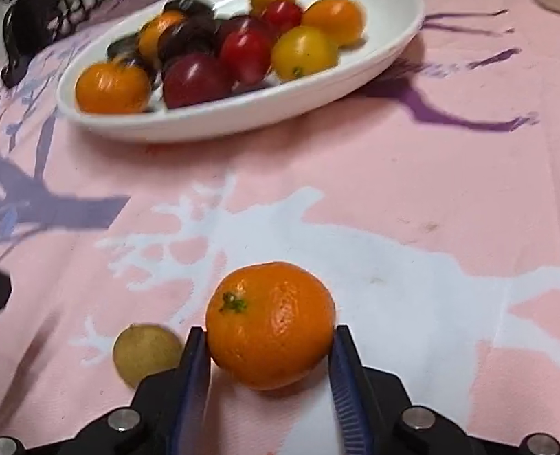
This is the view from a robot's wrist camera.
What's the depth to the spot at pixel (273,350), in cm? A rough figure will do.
11 cm
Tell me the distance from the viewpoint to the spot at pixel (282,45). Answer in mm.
206 mm
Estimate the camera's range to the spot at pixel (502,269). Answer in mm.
138 mm
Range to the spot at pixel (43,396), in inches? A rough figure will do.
5 in
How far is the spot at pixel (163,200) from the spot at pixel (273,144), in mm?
62 mm
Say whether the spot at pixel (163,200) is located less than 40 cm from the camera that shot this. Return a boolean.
true
